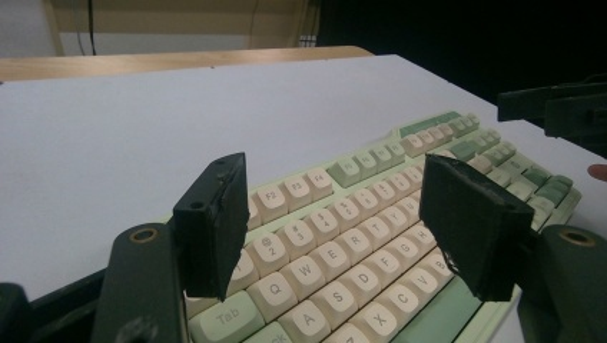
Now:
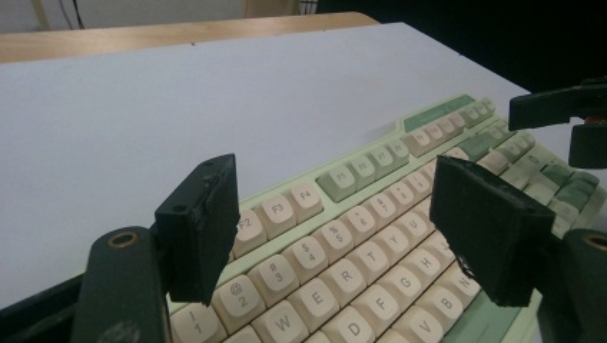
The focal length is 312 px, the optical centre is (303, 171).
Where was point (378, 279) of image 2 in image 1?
[362, 260]
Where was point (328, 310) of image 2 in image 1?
[315, 281]
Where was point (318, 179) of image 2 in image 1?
[310, 176]
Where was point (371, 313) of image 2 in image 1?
[355, 287]
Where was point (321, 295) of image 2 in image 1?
[309, 268]
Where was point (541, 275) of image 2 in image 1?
on the gripper
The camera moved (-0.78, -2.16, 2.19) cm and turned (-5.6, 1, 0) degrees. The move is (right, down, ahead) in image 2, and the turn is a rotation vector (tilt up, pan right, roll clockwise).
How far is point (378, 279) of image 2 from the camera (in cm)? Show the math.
Same point in image 1: (362, 260)
Lens distortion: small
With the camera's turn undone = (362, 260) rotated by (5.6, -1, 0) degrees = (355, 228)
Parallax in y = 228 - 279 = -51 px
Pixels from centre = 228 - 171 = 57 px
Depth = (focal length × move down - pixels from centre × move ahead) / parallax = (312 × (-2.16) - 57 × 2.19) / (-51) = (-673.92 - 124.83) / (-51) = -798.75 / (-51) = 15.7 cm
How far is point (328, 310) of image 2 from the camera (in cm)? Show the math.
Same point in image 1: (315, 281)
Lens distortion: small
With the camera's turn undone = (315, 281) rotated by (5.6, -1, 0) degrees = (309, 248)
Parallax in y = 248 - 310 = -62 px
Pixels from centre = 248 - 171 = 77 px
Depth = (focal length × move down - pixels from centre × move ahead) / parallax = (312 × (-2.16) - 77 × 2.19) / (-62) = (-673.92 - 168.63) / (-62) = -842.55 / (-62) = 13.6 cm
